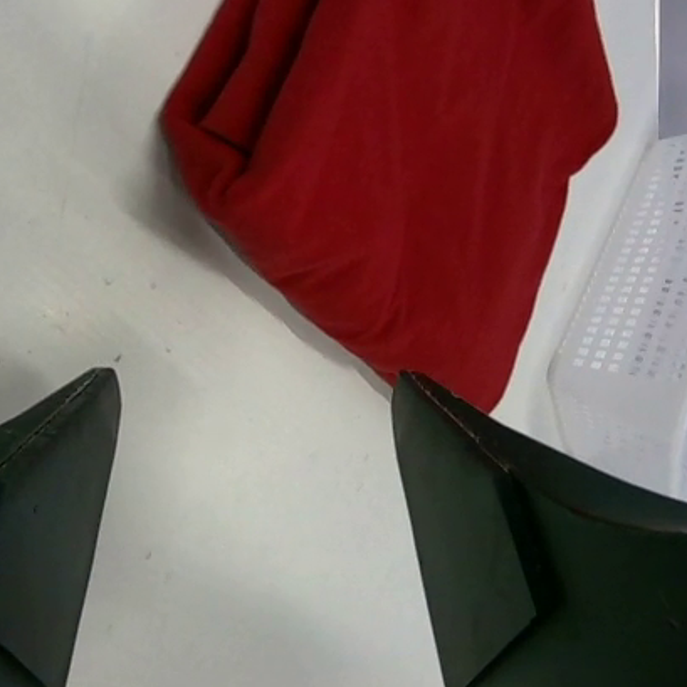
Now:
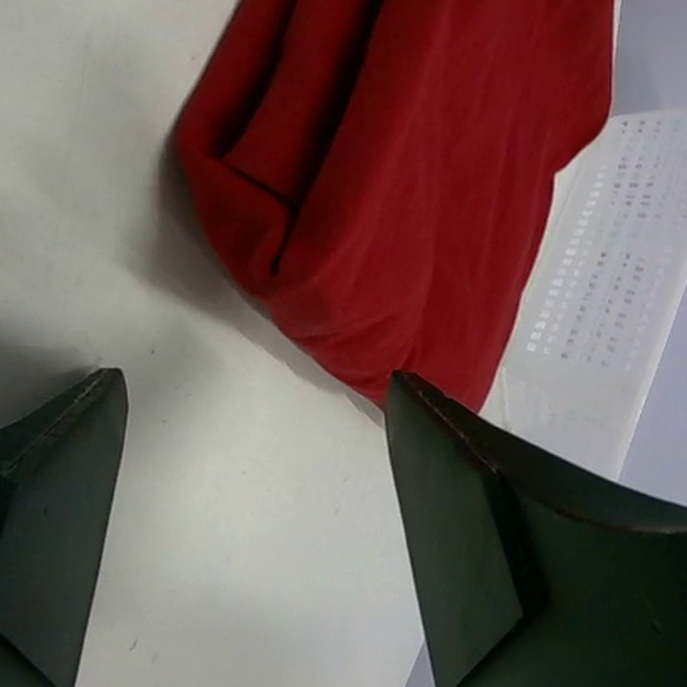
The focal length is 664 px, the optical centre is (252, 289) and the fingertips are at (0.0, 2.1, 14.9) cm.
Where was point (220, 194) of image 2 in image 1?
[194, 148]
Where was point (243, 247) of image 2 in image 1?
[205, 184]
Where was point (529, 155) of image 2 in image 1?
[525, 153]
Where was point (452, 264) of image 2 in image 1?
[434, 236]
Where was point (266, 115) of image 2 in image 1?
[229, 88]
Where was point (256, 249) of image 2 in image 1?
[212, 183]
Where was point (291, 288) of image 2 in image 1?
[241, 211]
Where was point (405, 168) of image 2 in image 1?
[348, 129]
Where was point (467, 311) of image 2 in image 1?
[457, 283]
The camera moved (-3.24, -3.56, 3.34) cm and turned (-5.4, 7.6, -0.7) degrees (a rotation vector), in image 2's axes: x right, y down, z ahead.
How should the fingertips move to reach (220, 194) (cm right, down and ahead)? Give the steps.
In image 1: (194, 148)
Lens distortion: small
Without the rotation = (194, 148) rotated by (5.4, -7.6, 0.7) degrees = (103, 76)
Shift in y = 76 - 194 = -118 px
Pixels from centre = 76 - 289 = -213 px
Depth = (focal length * move down - pixels from centre * move ahead) / shift = (664 * (-3.56) - (-213) * 3.34) / (-118) = (-2363.84 - (-711.42)) / (-118) = -1652.42 / (-118) = 14.0 cm
Right of the camera = (x - centre x) * depth / focal length = (220 - 252) * 14.0 / 664 = -0.7 cm
Down from the camera = (y - centre y) * depth / focal length = (194 - 289) * 14.0 / 664 = -2.0 cm
Offset = (right, down, depth) - fingertips = (-0.7, -2.0, 14.0) - (0.0, 2.1, 14.9) = (-0.7, -4.1, -0.9) cm
Would closing now pinch that exact spot? no
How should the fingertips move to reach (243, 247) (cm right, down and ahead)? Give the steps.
In image 1: (205, 184)
Lens distortion: small
Without the rotation = (205, 184) rotated by (5.4, -7.6, 0.7) degrees = (115, 115)
Shift in y = 115 - 247 = -132 px
Pixels from centre = 115 - 289 = -174 px
Depth = (focal length * move down - pixels from centre * move ahead) / shift = (664 * (-3.56) - (-174) * 3.34) / (-132) = (-2363.84 - (-581.16)) / (-132) = -1782.68 / (-132) = 13.5 cm
Right of the camera = (x - centre x) * depth / focal length = (243 - 252) * 13.5 / 664 = -0.2 cm
Down from the camera = (y - centre y) * depth / focal length = (247 - 289) * 13.5 / 664 = -0.9 cm
Offset = (right, down, depth) - fingertips = (-0.2, -0.9, 13.5) - (0.0, 2.1, 14.9) = (-0.2, -3.0, -1.4) cm
Would closing now pinch that exact spot? no
